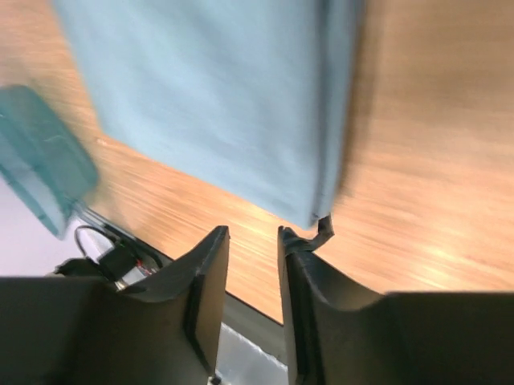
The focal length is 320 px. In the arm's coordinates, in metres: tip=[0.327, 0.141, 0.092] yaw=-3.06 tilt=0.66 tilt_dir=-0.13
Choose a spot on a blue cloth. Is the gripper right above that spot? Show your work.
Blue cloth: pixel (227, 90)
Where the gripper would land: (320, 163)
Offset right in the image ≈ -0.066 m
Offset up in the image ≈ 0.030 m
Image right, in the arm's axes = (cos(yaw), sin(yaw)) = (cos(-3.06), sin(-3.06)) = (-0.997, -0.082)
Image up, in the arm's axes = (-sin(yaw), cos(yaw)) = (0.082, -0.997)
Move = offset right × image right + offset up × image up = -0.066 × (-0.997, -0.082) + 0.030 × (0.082, -0.997) = (0.068, -0.024) m
New position = tip + move = (0.327, 0.141) + (0.068, -0.024) = (0.395, 0.117) m
Distance to move = √(0.068² + (-0.024)²) = 0.072 m
Lined up (within 0.02 m)? 0.072 ≥ 0.02, so no
